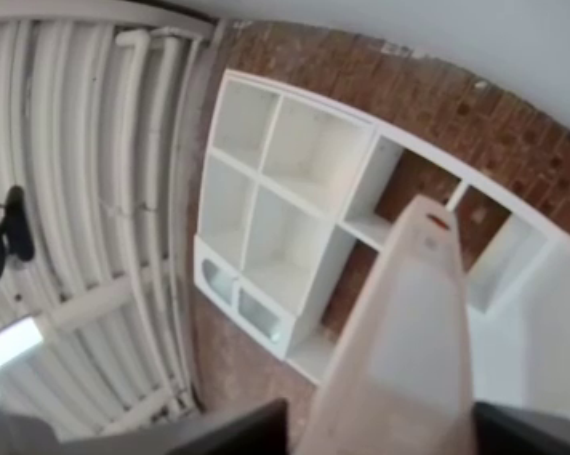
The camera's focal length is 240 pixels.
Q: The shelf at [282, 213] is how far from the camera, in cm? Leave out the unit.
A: 108.0
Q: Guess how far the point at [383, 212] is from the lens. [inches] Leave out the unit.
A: 35.7
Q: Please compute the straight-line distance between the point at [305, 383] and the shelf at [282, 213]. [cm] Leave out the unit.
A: 135.0
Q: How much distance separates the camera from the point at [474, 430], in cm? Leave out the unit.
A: 4.4
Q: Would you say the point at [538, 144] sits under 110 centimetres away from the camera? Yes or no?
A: Yes
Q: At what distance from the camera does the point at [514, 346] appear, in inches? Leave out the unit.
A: 10.4
